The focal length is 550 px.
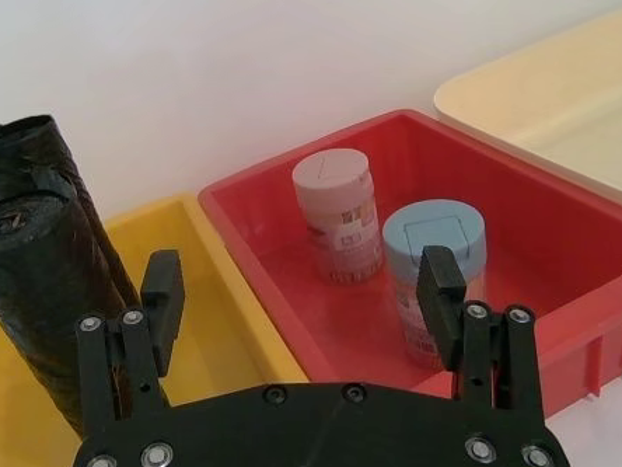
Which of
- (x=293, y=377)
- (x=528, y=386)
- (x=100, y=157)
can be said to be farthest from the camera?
(x=100, y=157)

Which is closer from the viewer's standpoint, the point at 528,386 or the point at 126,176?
the point at 528,386

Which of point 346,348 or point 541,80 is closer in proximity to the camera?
point 346,348

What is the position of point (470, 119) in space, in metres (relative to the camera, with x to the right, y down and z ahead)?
(0.135, -0.097, 0.474)

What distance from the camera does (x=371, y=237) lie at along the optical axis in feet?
1.26

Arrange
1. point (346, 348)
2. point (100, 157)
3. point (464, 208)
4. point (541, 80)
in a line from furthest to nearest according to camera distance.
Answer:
point (541, 80), point (100, 157), point (346, 348), point (464, 208)

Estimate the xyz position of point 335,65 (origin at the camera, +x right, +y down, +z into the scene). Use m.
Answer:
(0.021, -0.143, 0.468)

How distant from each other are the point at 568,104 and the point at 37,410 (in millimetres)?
526

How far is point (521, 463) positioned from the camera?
4.21 inches

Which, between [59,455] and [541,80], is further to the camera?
[541,80]

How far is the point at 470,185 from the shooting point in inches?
16.09

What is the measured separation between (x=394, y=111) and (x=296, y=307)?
0.626 feet

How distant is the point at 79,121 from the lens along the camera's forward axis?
0.39 meters

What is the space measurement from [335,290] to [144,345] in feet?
0.86

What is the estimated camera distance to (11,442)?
333 millimetres

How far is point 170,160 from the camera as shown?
429 millimetres

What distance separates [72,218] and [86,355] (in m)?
0.08

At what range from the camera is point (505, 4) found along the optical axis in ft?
1.70

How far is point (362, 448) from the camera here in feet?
0.36

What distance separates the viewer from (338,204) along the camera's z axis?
35.8 cm

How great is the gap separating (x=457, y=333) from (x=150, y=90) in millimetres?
326

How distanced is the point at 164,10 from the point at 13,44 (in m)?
0.10

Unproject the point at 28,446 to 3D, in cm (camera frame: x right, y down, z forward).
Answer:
(-17.3, 13.1, 33.0)
